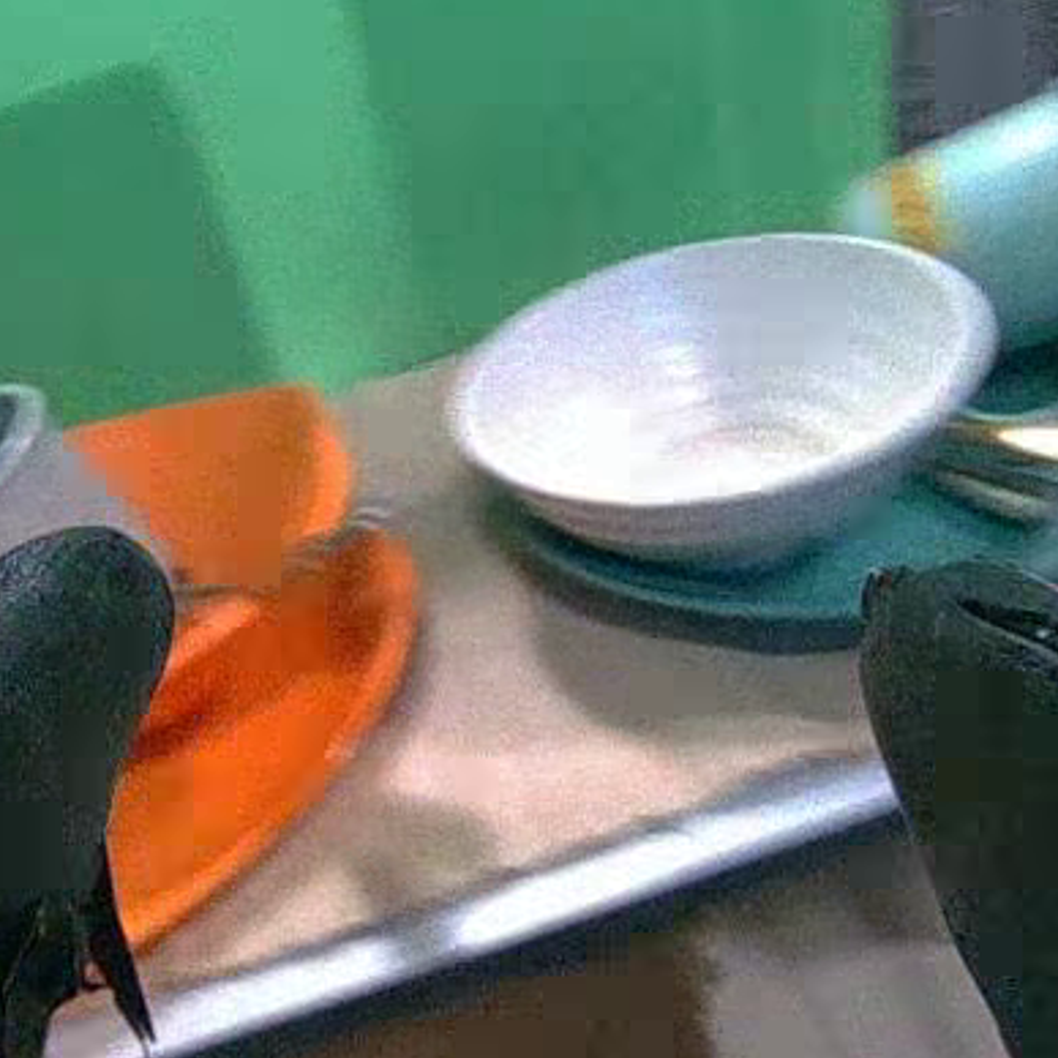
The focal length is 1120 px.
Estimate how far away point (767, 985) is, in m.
0.87
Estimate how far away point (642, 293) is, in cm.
39.1
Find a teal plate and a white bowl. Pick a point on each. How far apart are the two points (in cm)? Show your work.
Teal plate: pixel (803, 603), depth ~ 31.6 cm
White bowl: pixel (704, 402), depth ~ 38.1 cm
Gap in the image plane ~ 6.4 cm
Depth gap = 38.1 - 31.6 = 6.5 cm
Straight-line distance = sqrt(gap in the image plane**2 + depth gap**2) = sqrt(6.4**2 + 6.5**2) = 9.1 cm
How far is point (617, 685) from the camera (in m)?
0.32
